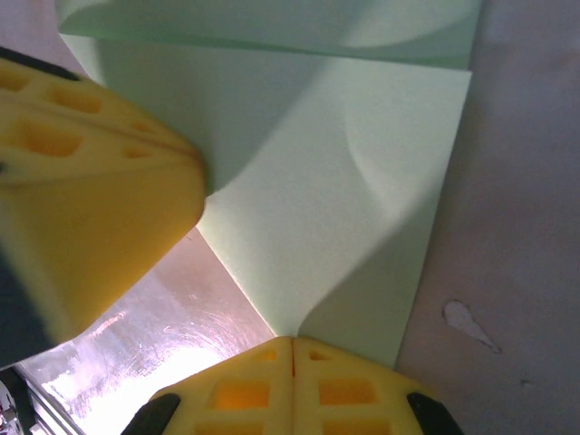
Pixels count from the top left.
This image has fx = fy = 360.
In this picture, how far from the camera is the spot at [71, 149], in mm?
64 millimeters
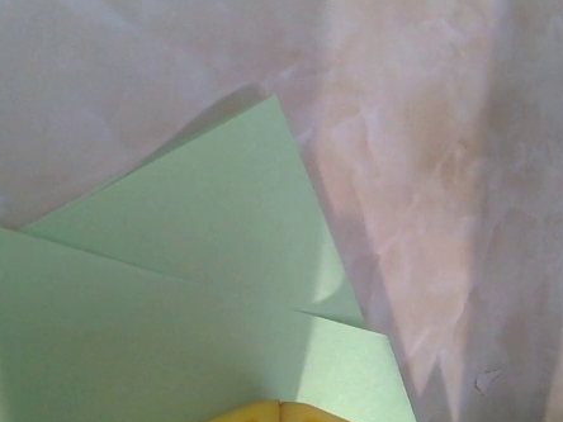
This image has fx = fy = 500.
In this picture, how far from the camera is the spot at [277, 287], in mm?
95 millimeters
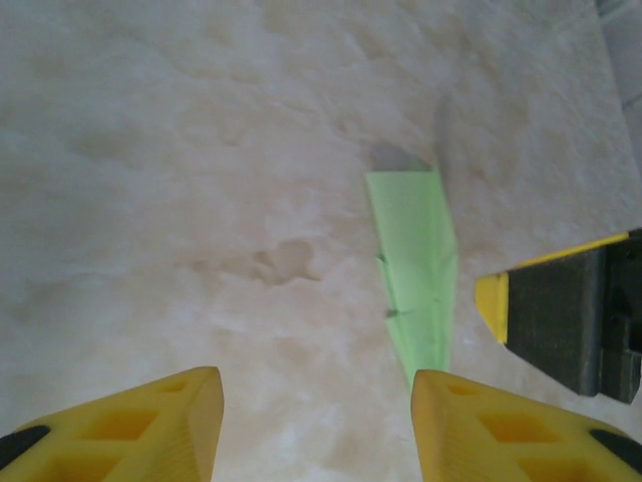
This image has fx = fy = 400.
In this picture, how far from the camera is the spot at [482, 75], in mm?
394 millimeters
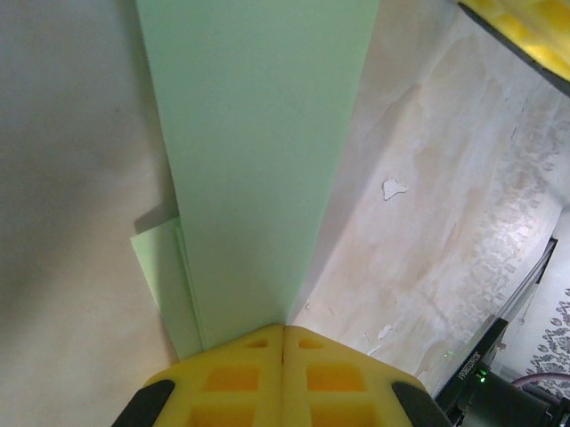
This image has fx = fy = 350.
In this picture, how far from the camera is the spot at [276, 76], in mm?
62 millimeters
